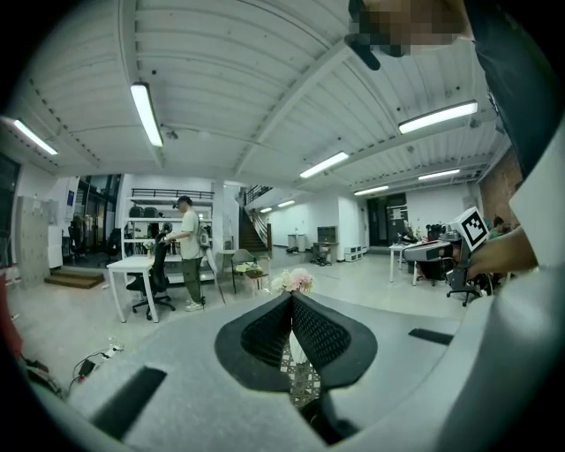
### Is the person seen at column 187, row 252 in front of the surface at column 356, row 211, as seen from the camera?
Yes

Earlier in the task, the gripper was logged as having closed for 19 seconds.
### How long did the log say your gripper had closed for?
19 seconds.

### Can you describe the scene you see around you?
I see a large, bright indoor workspace with a white ceiling, long strip lights, desks, office chairs and shelves. Someone in a light shirt and dark cap stands near a white desk on the left, and there is a staircase toward the back. Close to me, a pair of dark, textured gripper fingers is in front of some pale pink flowers.

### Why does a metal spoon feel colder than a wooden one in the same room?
Metal conducts heat away from your hand faster than wood does.

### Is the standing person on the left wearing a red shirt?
No, that person's shirt is a pale, whitish color.

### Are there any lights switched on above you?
Yes, several strip lights.

